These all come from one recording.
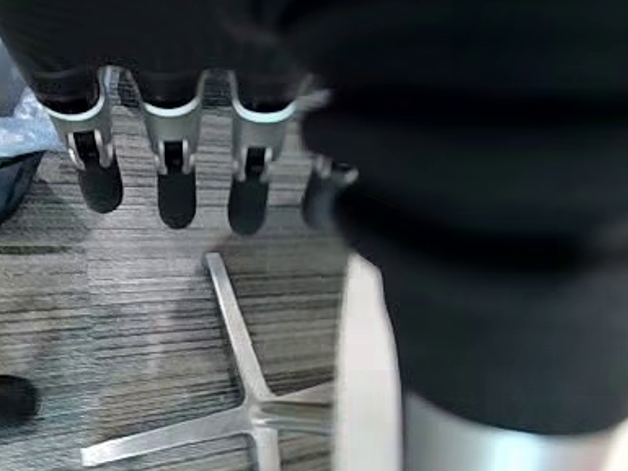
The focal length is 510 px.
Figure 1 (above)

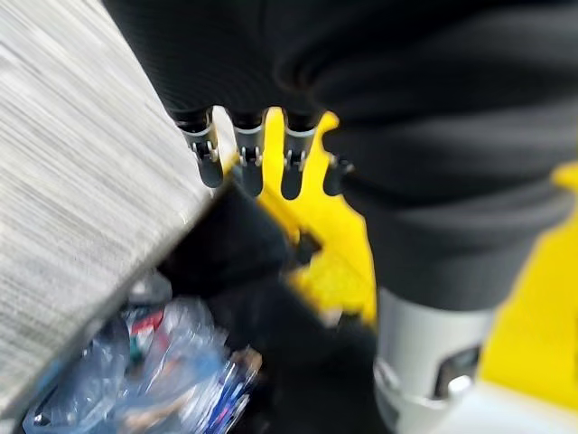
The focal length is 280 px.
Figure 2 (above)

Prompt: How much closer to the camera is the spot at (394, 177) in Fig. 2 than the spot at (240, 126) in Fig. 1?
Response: 0.094 metres

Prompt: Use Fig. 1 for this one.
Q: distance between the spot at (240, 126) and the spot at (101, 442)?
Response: 0.524 metres

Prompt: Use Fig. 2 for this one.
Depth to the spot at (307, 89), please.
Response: 0.069 metres

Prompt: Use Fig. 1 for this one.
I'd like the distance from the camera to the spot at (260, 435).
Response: 0.626 metres

